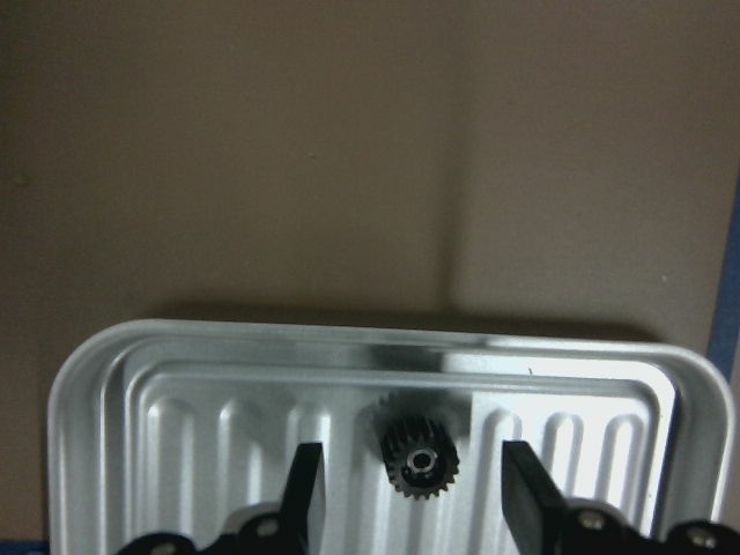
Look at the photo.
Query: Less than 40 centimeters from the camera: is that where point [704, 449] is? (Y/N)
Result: Y
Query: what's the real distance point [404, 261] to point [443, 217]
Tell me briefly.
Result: 1.7 centimeters
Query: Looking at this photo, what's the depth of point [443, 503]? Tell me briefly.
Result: Point [443, 503] sits about 17.2 centimeters away.
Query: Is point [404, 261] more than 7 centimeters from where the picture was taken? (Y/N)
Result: Y
